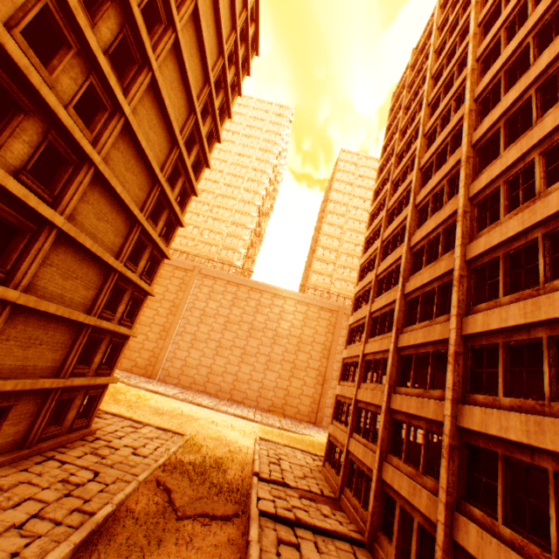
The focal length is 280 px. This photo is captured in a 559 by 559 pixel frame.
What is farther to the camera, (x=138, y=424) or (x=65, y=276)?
(x=138, y=424)

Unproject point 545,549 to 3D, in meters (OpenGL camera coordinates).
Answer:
(5.59, -5.68, -5.88)

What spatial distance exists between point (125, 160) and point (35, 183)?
5.14 metres

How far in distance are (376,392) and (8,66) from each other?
19.8m

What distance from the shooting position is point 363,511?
13703 mm

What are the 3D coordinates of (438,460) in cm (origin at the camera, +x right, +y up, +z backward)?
(1265, -1439, -2219)

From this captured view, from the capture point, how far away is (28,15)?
8.14m

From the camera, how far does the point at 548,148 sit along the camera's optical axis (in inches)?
344

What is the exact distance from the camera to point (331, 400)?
41.8m

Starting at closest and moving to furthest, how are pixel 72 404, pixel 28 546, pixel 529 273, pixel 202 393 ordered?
1. pixel 28 546
2. pixel 529 273
3. pixel 72 404
4. pixel 202 393

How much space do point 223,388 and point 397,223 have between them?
3386 centimetres

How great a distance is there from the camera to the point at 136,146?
1454 centimetres

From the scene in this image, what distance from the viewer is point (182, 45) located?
50.8 ft

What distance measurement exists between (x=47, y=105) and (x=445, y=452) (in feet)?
56.3

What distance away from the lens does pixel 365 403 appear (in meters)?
17.1

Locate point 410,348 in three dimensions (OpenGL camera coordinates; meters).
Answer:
(6.36, -3.36, -13.52)

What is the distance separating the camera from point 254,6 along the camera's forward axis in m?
25.0

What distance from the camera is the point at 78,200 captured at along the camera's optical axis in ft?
38.0

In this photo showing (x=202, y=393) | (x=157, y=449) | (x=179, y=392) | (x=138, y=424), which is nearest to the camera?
(x=157, y=449)

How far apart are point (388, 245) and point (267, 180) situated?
156 feet

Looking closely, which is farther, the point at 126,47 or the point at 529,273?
the point at 126,47

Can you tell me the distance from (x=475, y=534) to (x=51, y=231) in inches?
656

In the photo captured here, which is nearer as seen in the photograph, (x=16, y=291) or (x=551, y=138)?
(x=551, y=138)
